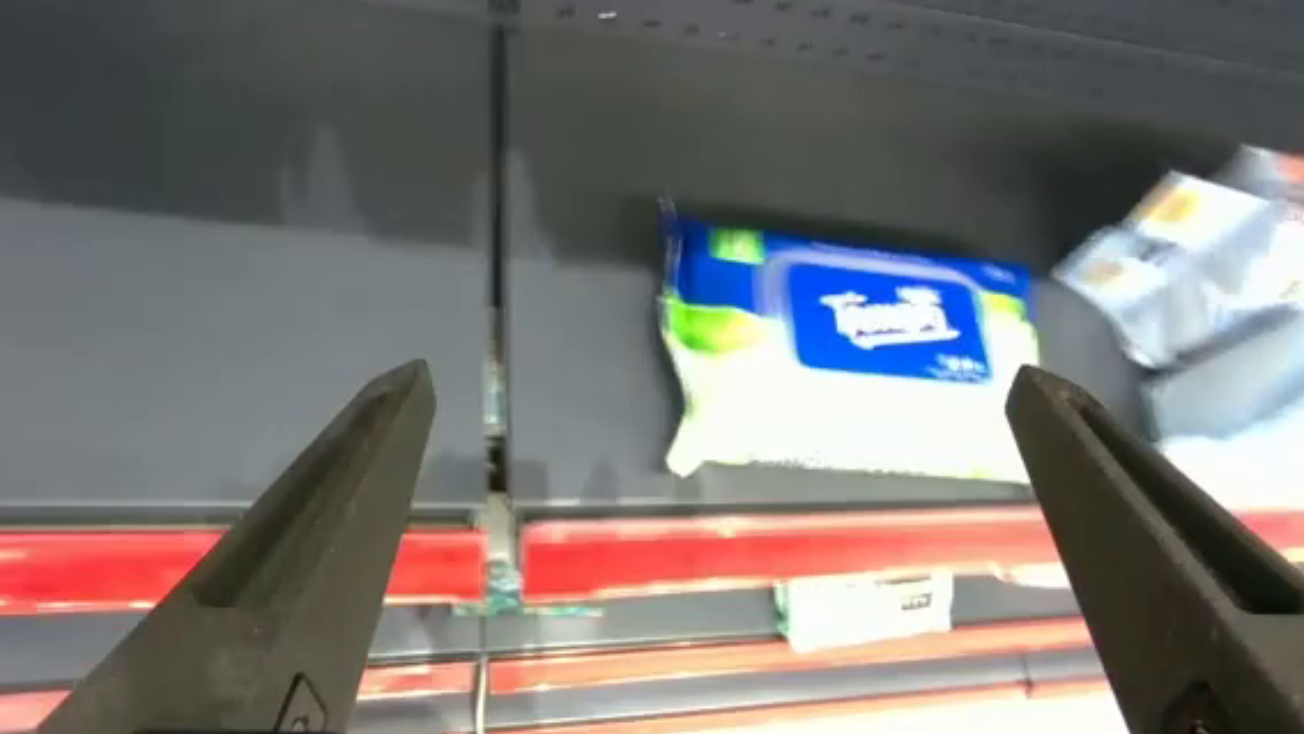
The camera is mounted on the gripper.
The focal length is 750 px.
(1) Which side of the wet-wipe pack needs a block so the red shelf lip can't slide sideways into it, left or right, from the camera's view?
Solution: left
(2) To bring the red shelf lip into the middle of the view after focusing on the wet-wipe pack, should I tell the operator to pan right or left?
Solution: left
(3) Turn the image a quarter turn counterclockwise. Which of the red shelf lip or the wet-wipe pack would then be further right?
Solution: the red shelf lip
